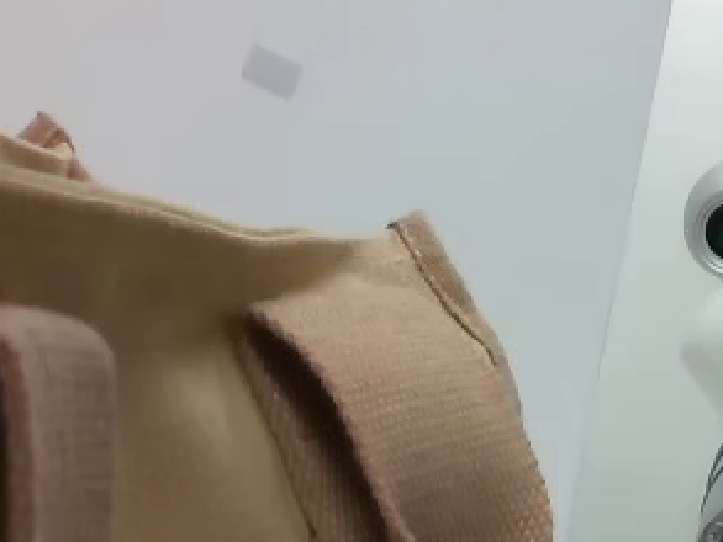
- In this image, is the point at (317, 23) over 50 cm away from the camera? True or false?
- True.
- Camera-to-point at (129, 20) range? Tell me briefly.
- 82.5 cm from the camera.
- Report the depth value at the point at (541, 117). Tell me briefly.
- About 84.0 cm.
